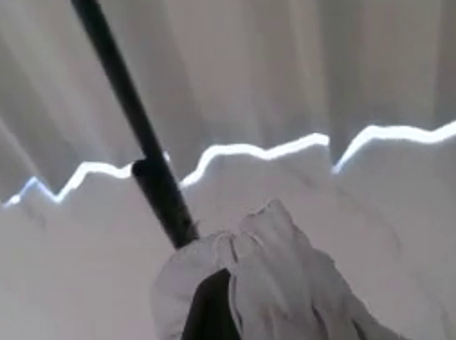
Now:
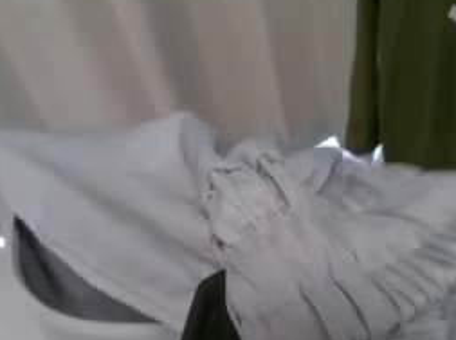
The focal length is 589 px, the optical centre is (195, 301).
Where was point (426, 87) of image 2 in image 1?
out of view
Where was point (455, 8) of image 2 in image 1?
out of view
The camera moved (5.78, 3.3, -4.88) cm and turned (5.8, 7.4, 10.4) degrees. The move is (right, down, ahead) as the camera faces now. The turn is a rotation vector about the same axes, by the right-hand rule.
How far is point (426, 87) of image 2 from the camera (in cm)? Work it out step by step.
Same point in image 1: out of view, so can't triangulate
Depth by eye ≈ 66.4 cm
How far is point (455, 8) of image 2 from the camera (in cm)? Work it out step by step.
Same point in image 1: out of view, so can't triangulate
Depth by eye ≈ 56.4 cm
